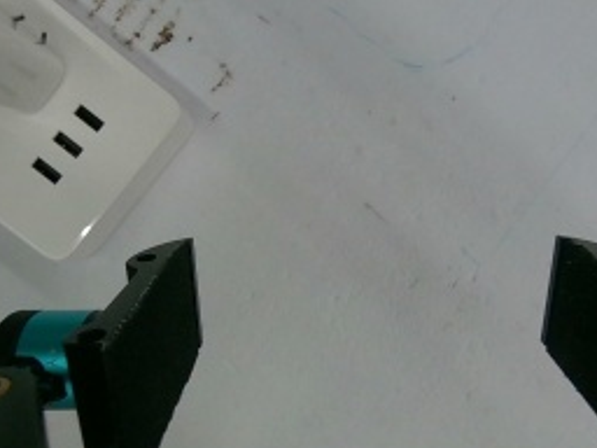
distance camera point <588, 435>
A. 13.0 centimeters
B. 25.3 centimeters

B

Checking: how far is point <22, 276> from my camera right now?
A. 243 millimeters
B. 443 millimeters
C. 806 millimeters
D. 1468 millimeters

A

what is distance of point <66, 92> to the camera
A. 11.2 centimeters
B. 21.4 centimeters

B

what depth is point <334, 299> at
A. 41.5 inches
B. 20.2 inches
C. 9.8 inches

C

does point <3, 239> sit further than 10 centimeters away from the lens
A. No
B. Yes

B

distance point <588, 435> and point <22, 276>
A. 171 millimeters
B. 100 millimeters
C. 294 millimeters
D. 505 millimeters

C

